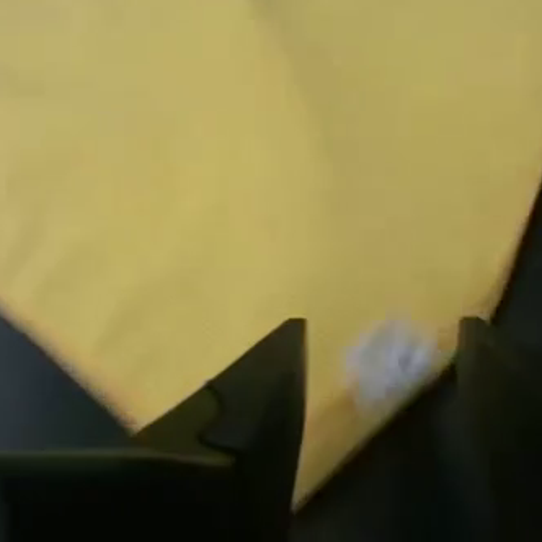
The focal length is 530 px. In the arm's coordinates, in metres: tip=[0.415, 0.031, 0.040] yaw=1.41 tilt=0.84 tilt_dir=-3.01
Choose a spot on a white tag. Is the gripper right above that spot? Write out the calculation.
White tag: at (386, 359)
Spot straight below the gripper: (420, 384)
Gap right in the image ≈ -0.009 m
Gap up in the image ≈ 0.008 m
Image right, in the arm's axes = (cos(yaw), sin(yaw)) = (cos(1.41), sin(1.41)) = (0.160, 0.987)
Image up, in the arm's axes = (-sin(yaw), cos(yaw)) = (-0.987, 0.160)
Move = gap right * image right + gap up * image up = -0.009 * (0.160, 0.987) + 0.008 * (-0.987, 0.160) = (-0.009, -0.008) m
Target = tip + move = (0.415, 0.031) + (-0.009, -0.008) = (0.406, 0.023) m
Length of the move = sqrt((-0.009)^2 + (-0.008)^2) = 0.012 m
Lined up (within 0.02 m)? 0.012 < 0.02, so yes
